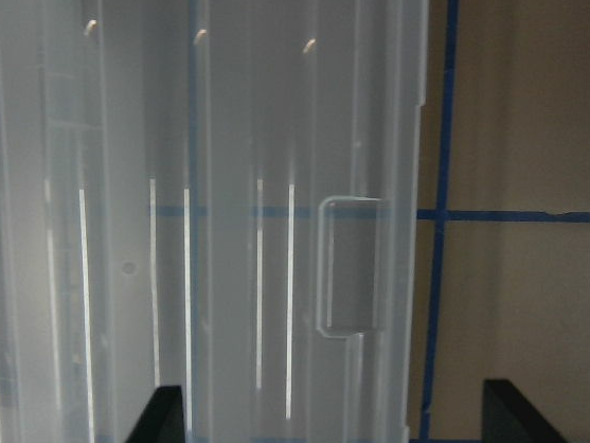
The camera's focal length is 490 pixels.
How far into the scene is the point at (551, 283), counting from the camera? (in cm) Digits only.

47.9

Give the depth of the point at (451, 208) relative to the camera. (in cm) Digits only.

46.8

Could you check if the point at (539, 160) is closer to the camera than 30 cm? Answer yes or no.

No.

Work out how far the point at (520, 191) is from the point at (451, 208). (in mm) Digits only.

66

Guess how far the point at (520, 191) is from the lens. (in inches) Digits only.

18.4

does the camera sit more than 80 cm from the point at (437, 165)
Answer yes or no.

No.

